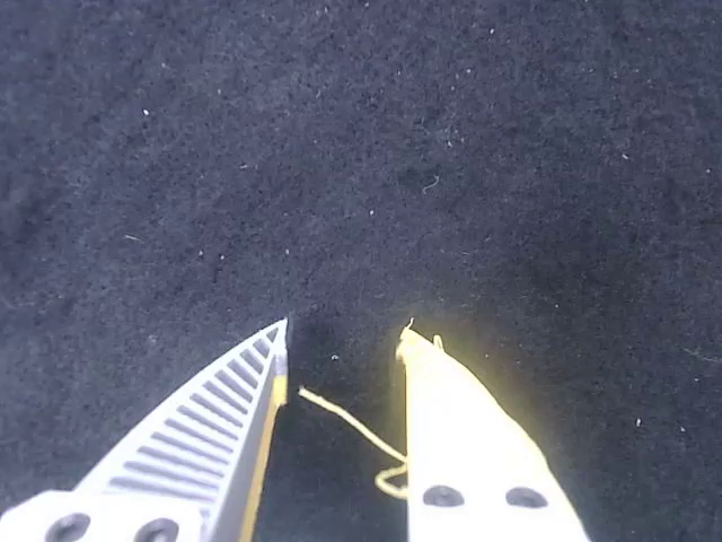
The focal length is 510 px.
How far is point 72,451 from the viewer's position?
0.12 meters

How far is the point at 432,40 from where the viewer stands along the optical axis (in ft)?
0.47

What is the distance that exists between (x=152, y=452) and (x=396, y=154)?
9.4 centimetres

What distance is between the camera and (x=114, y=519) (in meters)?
0.07

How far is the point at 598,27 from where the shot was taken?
0.15 m

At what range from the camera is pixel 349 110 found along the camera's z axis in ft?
0.46

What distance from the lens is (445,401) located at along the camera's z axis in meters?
0.10

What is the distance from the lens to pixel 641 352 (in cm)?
14.5

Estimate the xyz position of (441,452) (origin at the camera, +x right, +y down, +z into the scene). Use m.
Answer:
(0.016, 0.032, 0.087)

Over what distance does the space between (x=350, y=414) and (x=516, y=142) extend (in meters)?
0.09

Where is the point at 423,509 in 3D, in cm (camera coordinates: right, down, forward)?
(1.1, 3.6, 7.5)

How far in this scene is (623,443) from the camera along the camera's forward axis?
14.3 cm

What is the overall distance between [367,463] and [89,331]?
0.255 feet

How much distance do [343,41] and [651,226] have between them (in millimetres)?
101

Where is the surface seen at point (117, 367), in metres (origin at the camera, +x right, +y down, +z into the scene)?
(-0.057, 0.026, 0.128)

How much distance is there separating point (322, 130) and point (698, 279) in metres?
0.12

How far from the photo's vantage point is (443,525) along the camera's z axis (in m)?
0.07

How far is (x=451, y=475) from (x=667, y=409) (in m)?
0.10
